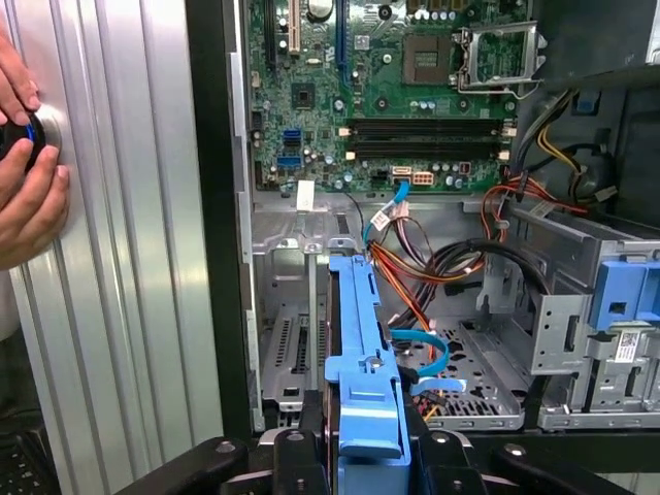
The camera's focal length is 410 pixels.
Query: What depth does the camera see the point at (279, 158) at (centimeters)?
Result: 38
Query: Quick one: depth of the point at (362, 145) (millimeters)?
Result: 374
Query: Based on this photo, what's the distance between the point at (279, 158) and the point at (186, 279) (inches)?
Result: 7
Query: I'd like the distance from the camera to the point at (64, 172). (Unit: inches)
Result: 16
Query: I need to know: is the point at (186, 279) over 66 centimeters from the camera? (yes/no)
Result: no
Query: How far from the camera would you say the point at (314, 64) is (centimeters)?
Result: 36
